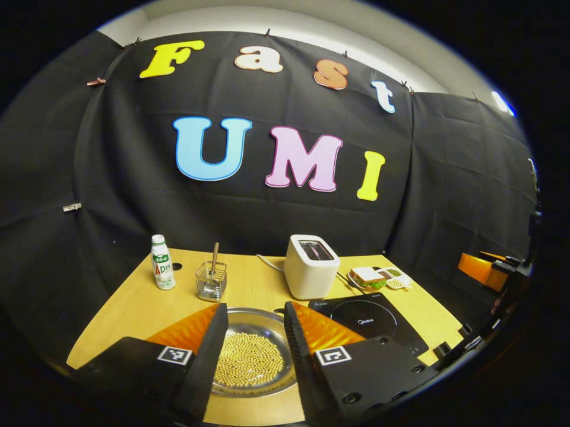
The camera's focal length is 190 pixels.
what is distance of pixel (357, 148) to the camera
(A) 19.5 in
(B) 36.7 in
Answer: B
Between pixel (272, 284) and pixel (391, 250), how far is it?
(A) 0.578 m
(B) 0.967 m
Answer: B
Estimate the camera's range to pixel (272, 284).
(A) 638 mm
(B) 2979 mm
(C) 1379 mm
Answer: A
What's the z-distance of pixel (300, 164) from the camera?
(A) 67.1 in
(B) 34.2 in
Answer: B
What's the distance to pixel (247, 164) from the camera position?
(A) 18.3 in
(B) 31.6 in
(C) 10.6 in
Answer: B
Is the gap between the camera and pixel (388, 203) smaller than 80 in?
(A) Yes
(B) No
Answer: A
